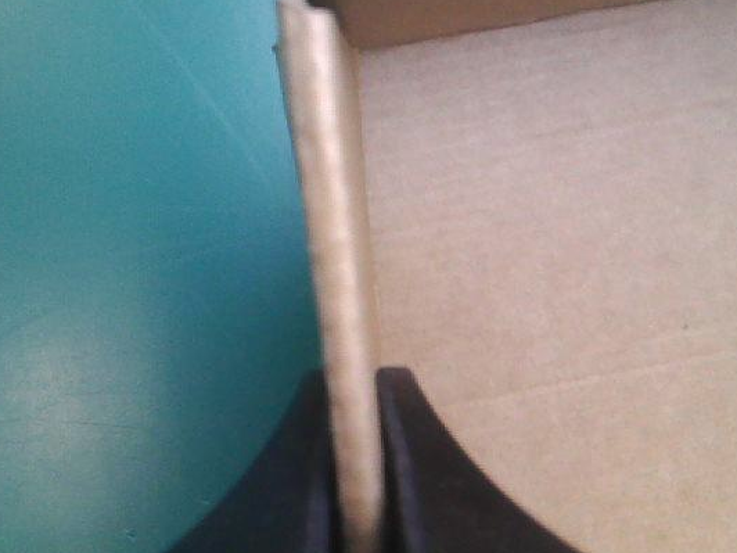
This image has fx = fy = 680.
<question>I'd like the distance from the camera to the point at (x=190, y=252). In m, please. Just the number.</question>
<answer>0.257</answer>
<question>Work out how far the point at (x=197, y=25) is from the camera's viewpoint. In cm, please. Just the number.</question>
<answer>24.9</answer>
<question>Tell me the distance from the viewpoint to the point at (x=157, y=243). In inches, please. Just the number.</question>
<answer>10.1</answer>
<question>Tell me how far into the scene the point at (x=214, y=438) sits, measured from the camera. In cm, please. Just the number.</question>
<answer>26.5</answer>
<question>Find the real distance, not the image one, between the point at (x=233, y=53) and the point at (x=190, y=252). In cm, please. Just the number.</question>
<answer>7.6</answer>
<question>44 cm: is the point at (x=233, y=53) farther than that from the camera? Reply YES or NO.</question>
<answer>NO.</answer>
